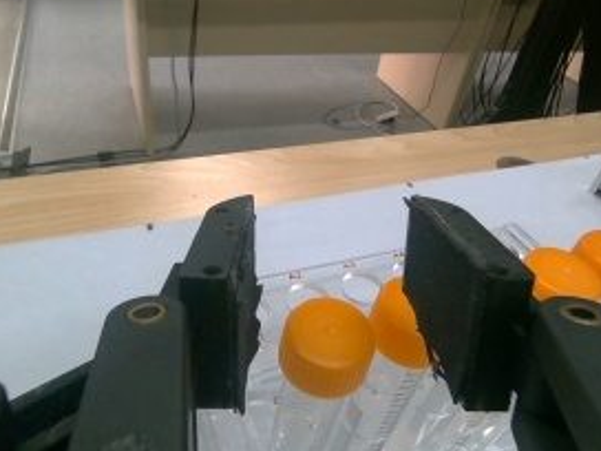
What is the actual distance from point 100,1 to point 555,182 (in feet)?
9.853

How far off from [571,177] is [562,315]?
1.330 feet

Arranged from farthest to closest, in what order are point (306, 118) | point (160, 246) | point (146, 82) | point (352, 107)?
point (352, 107)
point (306, 118)
point (146, 82)
point (160, 246)

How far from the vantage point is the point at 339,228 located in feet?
1.068

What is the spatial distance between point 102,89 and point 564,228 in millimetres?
1903

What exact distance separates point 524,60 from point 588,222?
3.979ft

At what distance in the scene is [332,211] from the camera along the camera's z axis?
34.0cm

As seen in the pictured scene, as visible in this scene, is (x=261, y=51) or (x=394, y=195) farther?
(x=261, y=51)

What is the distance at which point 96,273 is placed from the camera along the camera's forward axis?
0.268m

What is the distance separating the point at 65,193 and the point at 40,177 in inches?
1.18

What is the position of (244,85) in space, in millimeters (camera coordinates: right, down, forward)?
(-250, -618, 2113)

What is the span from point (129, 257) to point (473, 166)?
12.69 inches

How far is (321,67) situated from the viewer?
7.790 feet

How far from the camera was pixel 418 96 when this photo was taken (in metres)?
2.059

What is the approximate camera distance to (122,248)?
0.285 metres

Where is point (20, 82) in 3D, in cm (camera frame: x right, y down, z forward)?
(-111.4, -56.8, 186.4)

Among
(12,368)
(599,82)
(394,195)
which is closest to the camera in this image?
(12,368)

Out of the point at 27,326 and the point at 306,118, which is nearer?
the point at 27,326

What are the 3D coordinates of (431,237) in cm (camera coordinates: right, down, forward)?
(2.5, 0.2, 9.4)

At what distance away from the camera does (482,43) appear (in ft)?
5.430

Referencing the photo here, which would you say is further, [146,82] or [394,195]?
[146,82]

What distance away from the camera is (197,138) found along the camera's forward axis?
171.0 cm

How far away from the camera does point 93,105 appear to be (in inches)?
70.55
